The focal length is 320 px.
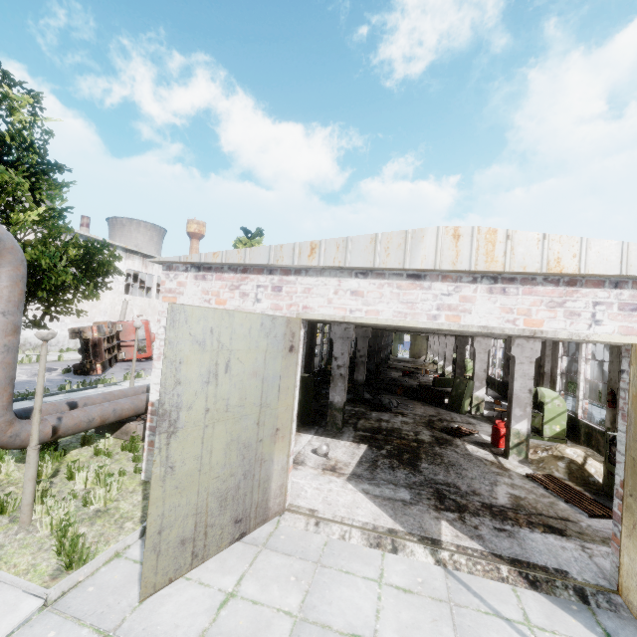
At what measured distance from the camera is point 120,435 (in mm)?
9477

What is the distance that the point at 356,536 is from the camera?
5.83 metres

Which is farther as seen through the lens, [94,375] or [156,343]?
[94,375]

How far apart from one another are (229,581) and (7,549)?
11.5 ft

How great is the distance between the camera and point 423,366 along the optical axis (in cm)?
3741

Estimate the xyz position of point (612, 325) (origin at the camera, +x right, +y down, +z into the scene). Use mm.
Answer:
(4700, 119, 5090)

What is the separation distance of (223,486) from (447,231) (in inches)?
223

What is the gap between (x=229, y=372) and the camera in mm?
5023

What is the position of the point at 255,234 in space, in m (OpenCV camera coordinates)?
(-4.09, -5.45, 20.62)

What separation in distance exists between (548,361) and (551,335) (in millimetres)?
12283

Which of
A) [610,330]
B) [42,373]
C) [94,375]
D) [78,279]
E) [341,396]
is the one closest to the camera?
[610,330]

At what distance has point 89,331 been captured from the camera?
58.6ft

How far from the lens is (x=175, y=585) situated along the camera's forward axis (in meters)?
4.51

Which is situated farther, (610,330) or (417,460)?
(417,460)

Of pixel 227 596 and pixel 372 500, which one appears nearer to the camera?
pixel 227 596

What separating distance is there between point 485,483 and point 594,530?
2229 millimetres

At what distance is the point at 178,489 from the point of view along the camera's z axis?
441cm

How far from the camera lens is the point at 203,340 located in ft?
15.1

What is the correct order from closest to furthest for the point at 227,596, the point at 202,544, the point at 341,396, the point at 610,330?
the point at 227,596 → the point at 202,544 → the point at 610,330 → the point at 341,396

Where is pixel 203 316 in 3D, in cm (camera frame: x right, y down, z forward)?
(-166, -4, 459)

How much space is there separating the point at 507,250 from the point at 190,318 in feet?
16.9

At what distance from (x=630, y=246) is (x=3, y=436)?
11497 mm

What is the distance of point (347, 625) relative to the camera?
13.5ft
